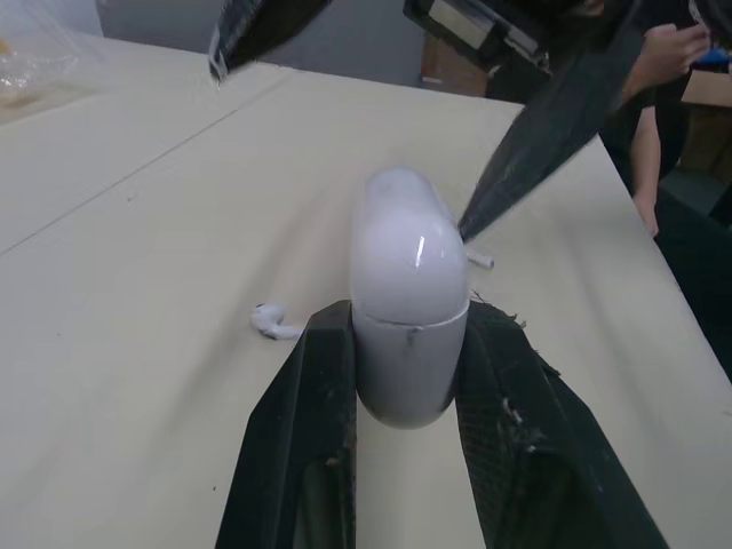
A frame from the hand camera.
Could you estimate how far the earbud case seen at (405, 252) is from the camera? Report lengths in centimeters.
7.2 cm
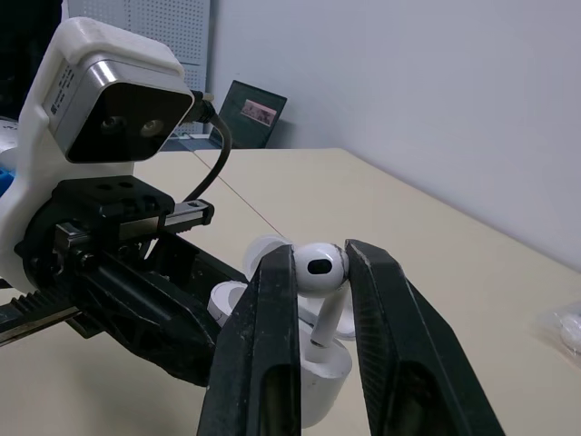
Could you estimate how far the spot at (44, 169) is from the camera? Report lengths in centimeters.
13.1 cm
